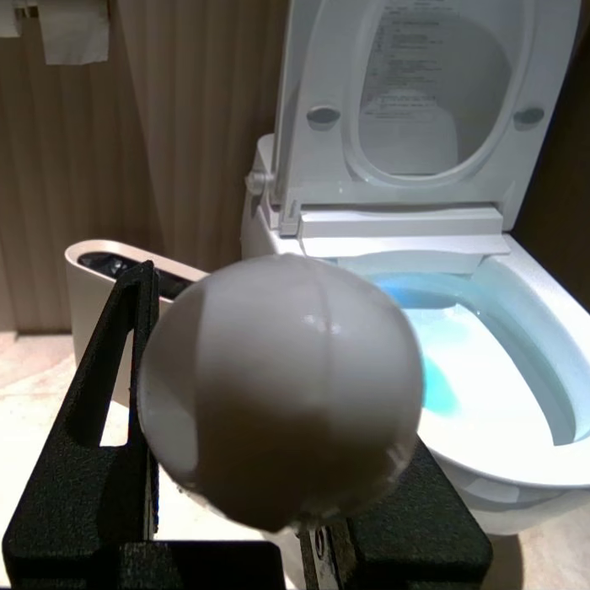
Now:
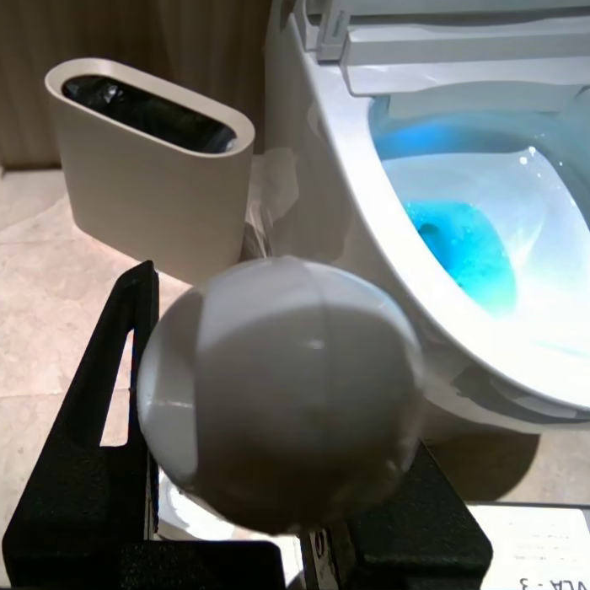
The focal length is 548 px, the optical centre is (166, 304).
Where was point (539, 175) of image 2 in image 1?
[467, 324]
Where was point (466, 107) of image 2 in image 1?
[398, 270]
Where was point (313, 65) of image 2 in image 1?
[276, 239]
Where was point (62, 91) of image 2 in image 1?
[78, 261]
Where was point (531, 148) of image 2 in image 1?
[458, 305]
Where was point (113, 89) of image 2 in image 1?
[118, 263]
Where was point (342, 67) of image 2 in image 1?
[299, 239]
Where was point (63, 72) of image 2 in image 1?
[79, 249]
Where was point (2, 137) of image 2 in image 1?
[20, 305]
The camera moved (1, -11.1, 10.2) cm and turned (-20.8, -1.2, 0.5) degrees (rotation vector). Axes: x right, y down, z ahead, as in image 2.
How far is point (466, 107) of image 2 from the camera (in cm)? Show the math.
Same point in image 1: (398, 270)
Lens distortion: small
Corrected for the turn = (398, 270) rotated by (20.8, 1.2, -0.5) degrees = (434, 52)
Shift in y = 52 − 107 = -55 px
Pixels from centre = 52 − 304 = -252 px
Depth = (focal length × move down − pixels from centre × move ahead) / shift = (548 × (-11.1) − (-252) × 10.2) / (-55) = (-6082.8 − (-2570.4)) / (-55) = -3512.4 / (-55) = 63.9 cm
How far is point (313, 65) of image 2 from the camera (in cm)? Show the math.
Same point in image 1: (276, 239)
Lens distortion: small
Corrected for the turn = (276, 239) rotated by (20.8, 1.2, -0.5) degrees = (301, 16)
Shift in y = 16 − 65 = -49 px
Pixels from centre = 16 − 304 = -288 px
Depth = (focal length × move down − pixels from centre × move ahead) / shift = (548 × (-11.1) − (-288) × 10.2) / (-49) = (-6082.8 − (-2937.6)) / (-49) = -3145.2 / (-49) = 64.2 cm
